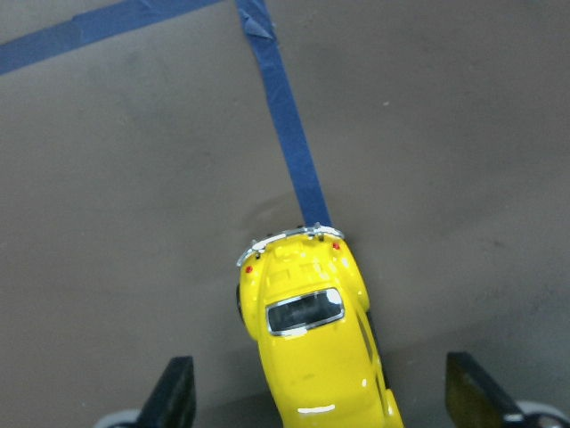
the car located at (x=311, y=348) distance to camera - 0.136 m
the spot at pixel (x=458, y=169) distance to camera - 0.162 m
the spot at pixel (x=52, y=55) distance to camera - 0.154 m
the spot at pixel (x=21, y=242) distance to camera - 0.168 m
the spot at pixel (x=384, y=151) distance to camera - 0.160 m
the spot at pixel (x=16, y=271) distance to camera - 0.170 m
